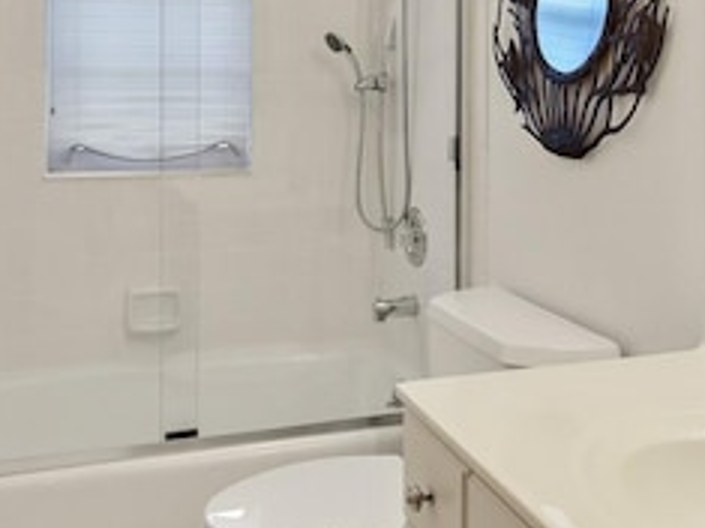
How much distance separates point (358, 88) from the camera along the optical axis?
8.44 feet

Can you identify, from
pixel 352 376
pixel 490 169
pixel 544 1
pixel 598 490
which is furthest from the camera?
pixel 352 376

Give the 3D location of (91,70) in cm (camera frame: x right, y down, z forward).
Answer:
(-76, -57, 236)

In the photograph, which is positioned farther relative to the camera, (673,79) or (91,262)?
(91,262)

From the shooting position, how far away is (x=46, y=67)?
2.35 metres

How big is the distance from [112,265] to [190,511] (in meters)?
0.74

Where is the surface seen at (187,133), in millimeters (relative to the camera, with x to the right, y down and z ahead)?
(-487, -393, 2432)

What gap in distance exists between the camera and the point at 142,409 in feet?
7.72

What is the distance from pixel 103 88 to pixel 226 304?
0.73 meters

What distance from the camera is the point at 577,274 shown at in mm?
1815

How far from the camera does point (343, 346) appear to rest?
8.62ft

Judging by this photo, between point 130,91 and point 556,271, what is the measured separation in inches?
51.6

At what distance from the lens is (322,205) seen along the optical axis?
2610mm

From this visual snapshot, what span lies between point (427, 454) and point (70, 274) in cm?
163

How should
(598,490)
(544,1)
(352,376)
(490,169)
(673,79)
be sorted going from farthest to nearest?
(352,376) > (490,169) > (544,1) > (673,79) > (598,490)

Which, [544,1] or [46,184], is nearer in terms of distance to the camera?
[544,1]

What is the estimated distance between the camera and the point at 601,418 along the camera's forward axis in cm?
111

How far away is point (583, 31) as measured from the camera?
5.54 feet

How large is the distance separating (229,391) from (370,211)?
678 millimetres

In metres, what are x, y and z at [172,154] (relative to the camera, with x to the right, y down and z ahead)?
(-0.53, -0.33, 2.43)

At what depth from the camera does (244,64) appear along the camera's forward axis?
2.47 metres

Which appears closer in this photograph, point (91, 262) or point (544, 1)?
point (544, 1)

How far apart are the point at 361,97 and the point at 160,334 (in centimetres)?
93
